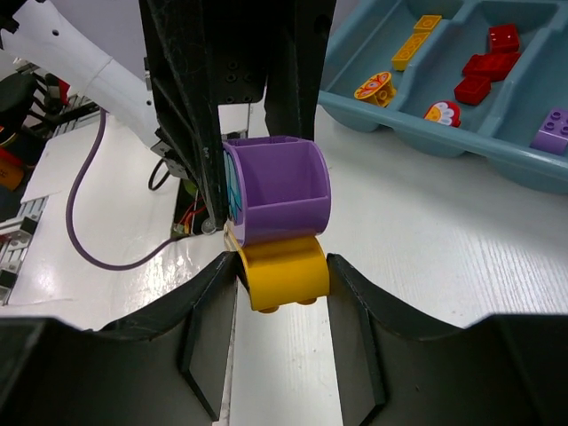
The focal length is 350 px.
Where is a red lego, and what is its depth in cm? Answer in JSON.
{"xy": [474, 88], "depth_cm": 45.6}
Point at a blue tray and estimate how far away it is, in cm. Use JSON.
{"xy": [498, 129], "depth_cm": 39.3}
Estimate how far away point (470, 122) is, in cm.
45.6
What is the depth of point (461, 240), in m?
0.40
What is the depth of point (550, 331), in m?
0.03
